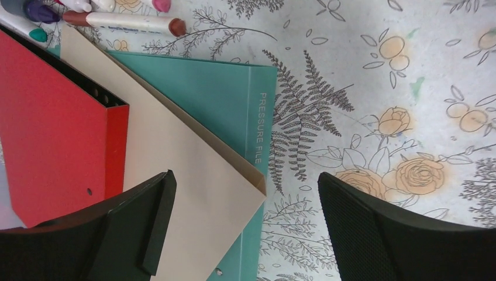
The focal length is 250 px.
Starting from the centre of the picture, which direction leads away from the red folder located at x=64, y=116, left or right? right
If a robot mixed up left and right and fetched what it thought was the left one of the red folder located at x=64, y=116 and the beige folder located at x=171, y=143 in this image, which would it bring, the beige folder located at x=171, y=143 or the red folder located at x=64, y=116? the beige folder
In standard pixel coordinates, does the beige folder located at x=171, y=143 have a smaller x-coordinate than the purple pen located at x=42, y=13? no
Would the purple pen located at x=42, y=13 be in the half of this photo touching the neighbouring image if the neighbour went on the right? no
